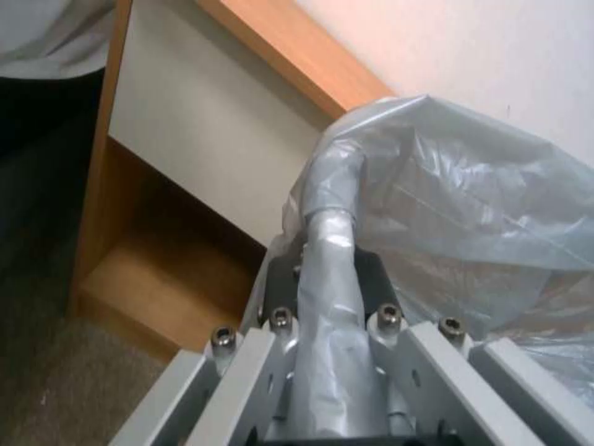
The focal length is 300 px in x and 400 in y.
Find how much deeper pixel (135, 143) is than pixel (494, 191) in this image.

That's about 7.2in.

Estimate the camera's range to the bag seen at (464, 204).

Its depth is about 6.4in.

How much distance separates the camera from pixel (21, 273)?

Maybe 18.6in.

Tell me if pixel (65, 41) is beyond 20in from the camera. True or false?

false

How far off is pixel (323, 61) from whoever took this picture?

Maybe 14.4in.

